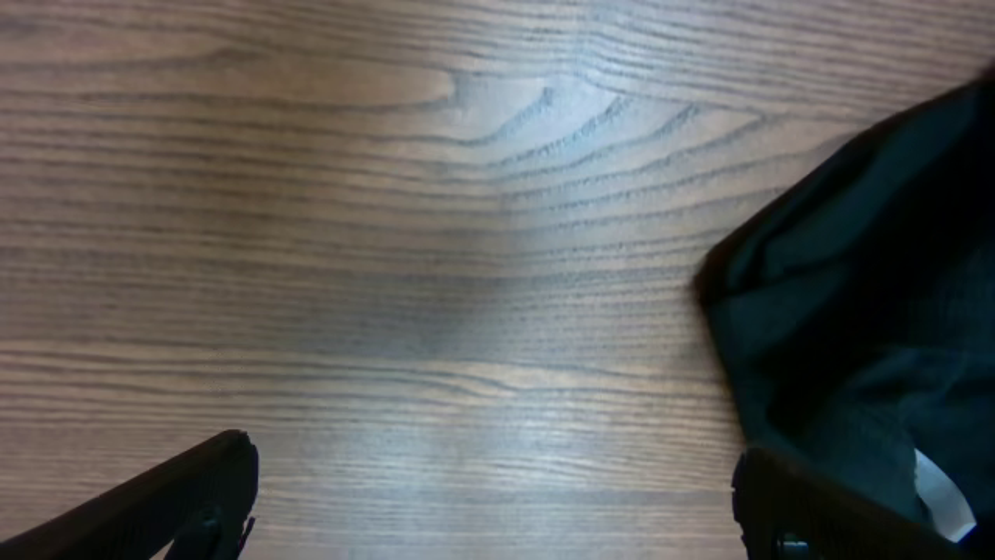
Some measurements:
Distance from the fingertips to the dark fabric at (x=848, y=282): 8.2 in.
